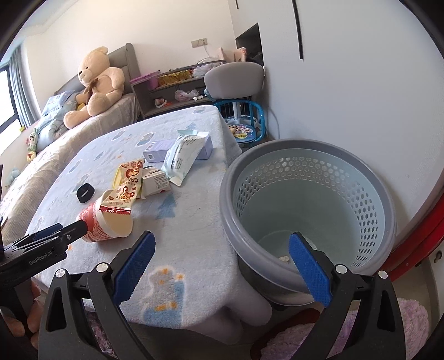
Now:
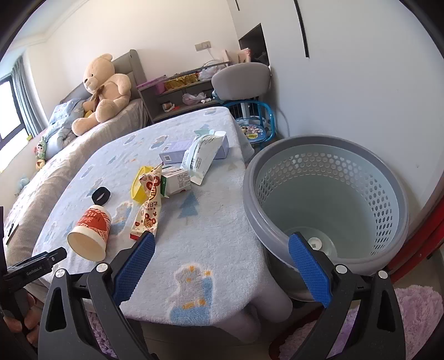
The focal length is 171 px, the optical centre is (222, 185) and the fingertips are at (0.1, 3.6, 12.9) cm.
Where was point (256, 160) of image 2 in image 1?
[236, 163]
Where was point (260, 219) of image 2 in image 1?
[233, 225]
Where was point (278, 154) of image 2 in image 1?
[261, 157]
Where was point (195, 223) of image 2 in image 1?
[171, 225]
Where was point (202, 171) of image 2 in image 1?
[182, 171]
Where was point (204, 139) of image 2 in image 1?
[186, 140]
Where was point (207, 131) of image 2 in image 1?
[190, 131]
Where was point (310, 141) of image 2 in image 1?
[296, 145]
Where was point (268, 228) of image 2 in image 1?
[241, 236]
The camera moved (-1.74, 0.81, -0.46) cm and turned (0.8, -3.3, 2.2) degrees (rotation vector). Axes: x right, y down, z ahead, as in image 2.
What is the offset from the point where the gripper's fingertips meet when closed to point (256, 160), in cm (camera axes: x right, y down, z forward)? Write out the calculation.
In image 1: (236, 163)
Lens distortion: too large to triangulate
Depth ≈ 25.6 cm
Right of the camera ≈ 5.3 cm
Down from the camera ≈ -3.9 cm
From the fingertips = (right, down, depth) - fingertips = (5.3, -3.9, 25.6) - (0.1, 3.6, 12.9) = (5.2, -7.5, 12.7) cm
Between the fingers? no
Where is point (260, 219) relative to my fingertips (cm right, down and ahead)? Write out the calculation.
In image 1: (233, 225)
Lens distortion: too large to triangulate
Depth ≈ 17.7 cm
Right of the camera ≈ 4.1 cm
Down from the camera ≈ 3.6 cm
From the fingertips = (right, down, depth) - fingertips = (4.1, 3.6, 17.7) - (0.1, 3.6, 12.9) = (4.0, 0.0, 4.8) cm
Between the fingers? no
